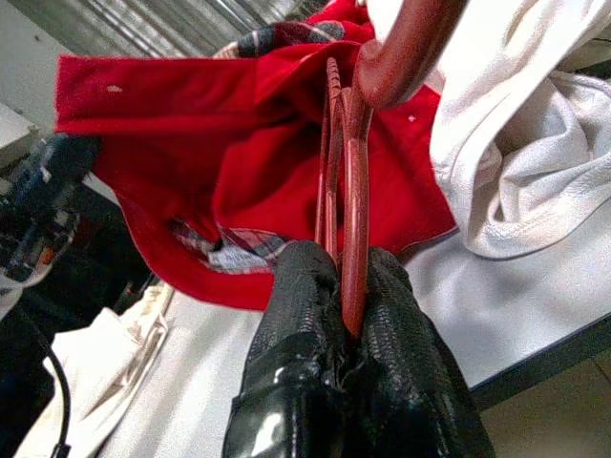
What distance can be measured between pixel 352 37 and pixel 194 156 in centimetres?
12.9

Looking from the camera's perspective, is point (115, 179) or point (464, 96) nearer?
point (464, 96)

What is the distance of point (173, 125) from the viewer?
244mm

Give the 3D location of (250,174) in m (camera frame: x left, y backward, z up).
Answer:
(0.038, -0.259, 0.035)

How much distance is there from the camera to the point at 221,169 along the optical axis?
0.874 ft

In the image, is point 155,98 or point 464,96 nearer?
point 464,96

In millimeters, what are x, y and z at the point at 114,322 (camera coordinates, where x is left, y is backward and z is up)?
(293, -583, -146)

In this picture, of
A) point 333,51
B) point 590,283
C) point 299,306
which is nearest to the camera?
point 299,306

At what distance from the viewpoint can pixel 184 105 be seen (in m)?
0.240

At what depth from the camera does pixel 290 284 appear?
7.0 centimetres

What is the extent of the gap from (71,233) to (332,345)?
26.4 centimetres

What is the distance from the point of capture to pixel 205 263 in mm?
312

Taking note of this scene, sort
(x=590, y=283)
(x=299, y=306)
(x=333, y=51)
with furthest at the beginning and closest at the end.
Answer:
1. (x=333, y=51)
2. (x=590, y=283)
3. (x=299, y=306)

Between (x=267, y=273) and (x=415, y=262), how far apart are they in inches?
4.70

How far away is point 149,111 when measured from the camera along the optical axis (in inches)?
9.37

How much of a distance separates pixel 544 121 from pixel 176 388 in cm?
39.4

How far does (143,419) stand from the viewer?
0.421 meters

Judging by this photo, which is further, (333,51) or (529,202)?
(333,51)

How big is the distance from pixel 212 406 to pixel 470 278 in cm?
22.8

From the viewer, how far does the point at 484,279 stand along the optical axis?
0.170 metres

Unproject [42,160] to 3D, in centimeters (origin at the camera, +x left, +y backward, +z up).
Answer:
(15.8, -22.9, 3.9)

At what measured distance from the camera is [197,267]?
0.309m

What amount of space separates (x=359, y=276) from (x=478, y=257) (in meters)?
0.135
